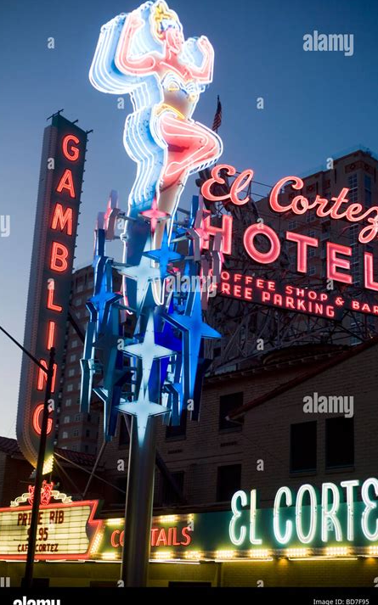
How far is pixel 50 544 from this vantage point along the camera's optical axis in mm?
29412

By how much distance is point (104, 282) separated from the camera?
2592 centimetres

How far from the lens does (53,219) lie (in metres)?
31.2

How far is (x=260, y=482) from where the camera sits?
29.6 m

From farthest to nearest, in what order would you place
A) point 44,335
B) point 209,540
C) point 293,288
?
point 293,288 > point 44,335 > point 209,540

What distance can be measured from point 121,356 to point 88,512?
245 inches

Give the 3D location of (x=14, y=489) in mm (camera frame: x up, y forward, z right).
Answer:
(-8378, 38264, -7844)

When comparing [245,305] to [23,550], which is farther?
[245,305]

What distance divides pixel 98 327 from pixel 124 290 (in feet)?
5.27

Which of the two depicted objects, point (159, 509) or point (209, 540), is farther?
point (159, 509)

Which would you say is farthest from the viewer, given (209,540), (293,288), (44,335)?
(293,288)

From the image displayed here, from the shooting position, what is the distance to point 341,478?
90.3 feet

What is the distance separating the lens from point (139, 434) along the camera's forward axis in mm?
24846

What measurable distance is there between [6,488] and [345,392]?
17.7 meters

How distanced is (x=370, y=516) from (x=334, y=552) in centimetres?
146

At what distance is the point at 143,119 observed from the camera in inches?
1129

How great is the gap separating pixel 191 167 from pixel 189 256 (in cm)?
388

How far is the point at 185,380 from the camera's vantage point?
25.2m

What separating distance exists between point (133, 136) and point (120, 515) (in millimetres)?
13166

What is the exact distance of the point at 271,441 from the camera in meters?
30.0

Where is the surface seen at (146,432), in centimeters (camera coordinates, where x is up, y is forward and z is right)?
(-379, 2486, -124)

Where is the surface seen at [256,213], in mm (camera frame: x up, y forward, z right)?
(5121, 49045, 3853)

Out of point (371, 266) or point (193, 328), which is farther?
point (371, 266)
